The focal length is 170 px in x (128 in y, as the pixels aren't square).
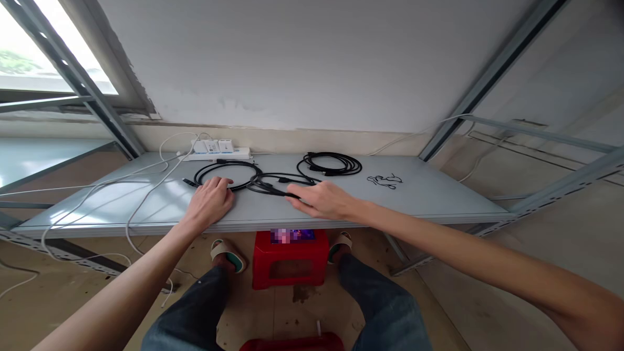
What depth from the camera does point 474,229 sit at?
0.573 metres

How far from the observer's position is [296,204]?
0.894 feet

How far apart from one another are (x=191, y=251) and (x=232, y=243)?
0.842 ft

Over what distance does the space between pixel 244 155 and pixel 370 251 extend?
3.609 ft

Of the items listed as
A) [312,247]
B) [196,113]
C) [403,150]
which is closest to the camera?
[196,113]

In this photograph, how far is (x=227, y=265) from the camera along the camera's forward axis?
32.17 inches

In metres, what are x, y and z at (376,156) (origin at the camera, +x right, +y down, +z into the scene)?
(0.273, -0.109, 0.736)

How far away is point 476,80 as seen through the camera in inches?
21.38

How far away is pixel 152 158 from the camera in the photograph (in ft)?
1.848

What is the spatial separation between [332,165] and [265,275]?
65.6 centimetres

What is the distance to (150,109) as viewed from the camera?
0.491 m

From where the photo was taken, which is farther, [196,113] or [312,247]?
[312,247]

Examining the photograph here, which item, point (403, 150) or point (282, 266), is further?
point (282, 266)

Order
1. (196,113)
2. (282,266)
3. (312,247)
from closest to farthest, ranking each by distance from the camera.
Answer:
(196,113) < (312,247) < (282,266)

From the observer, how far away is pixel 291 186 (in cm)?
26.7

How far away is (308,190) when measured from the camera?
258 millimetres

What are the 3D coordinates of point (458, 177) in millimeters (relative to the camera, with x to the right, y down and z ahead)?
(621, 14, 760)

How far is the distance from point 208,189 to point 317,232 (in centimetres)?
46.1

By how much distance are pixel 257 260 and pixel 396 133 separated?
0.837 metres

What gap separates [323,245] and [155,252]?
538 millimetres

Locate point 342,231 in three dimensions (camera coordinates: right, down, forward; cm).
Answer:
(18.7, 46.7, 105.8)

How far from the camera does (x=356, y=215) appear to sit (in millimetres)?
277
